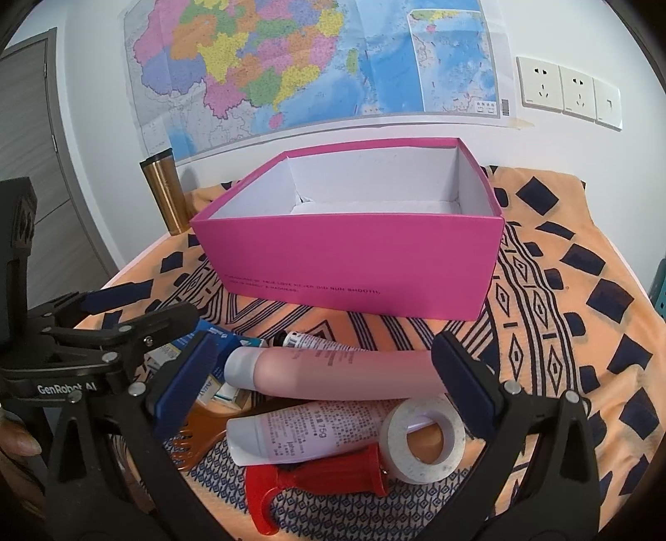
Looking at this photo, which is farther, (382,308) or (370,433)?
(382,308)

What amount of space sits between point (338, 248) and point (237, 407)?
15.3cm

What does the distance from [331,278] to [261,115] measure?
15.71 inches

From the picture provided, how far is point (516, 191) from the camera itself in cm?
32.3

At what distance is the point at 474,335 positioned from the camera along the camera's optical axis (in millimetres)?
194

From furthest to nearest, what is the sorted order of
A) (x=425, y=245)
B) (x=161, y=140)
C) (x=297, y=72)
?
(x=161, y=140) > (x=297, y=72) > (x=425, y=245)

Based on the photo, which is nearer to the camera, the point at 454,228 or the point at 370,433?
the point at 370,433

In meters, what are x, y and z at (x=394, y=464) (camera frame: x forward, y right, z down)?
(0.105, 0.034, 0.104)

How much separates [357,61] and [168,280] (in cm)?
47.7

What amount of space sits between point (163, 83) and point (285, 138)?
0.415 m

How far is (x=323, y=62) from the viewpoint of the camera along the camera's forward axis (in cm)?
33.3

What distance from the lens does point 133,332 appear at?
0.290ft

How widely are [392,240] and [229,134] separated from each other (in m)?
0.486

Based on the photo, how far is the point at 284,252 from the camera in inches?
8.73

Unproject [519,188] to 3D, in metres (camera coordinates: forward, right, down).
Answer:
(0.319, 0.303, -0.128)

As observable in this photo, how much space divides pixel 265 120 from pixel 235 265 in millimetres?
340

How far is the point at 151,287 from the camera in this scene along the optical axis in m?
0.346

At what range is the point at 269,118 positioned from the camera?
430mm

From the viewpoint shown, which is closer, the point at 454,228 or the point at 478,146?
the point at 454,228

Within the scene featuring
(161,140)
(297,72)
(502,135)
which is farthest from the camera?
(161,140)

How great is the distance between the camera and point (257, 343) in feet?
0.692

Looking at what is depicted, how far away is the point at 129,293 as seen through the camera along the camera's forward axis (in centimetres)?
17.2

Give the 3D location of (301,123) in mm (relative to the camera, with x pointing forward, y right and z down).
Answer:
(419, -56, -273)
